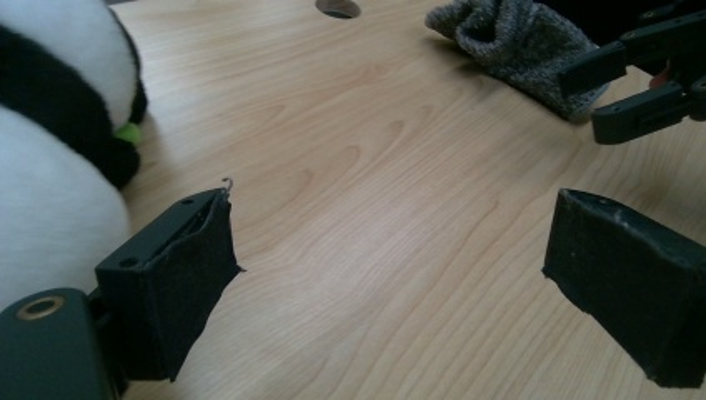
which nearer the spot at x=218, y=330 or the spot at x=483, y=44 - the spot at x=218, y=330
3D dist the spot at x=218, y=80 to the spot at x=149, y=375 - 10 inches
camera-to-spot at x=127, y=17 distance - 12 inches
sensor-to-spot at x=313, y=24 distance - 14 inches
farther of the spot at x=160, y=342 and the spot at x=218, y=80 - the spot at x=218, y=80
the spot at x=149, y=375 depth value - 3 inches
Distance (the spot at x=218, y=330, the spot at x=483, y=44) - 12 inches
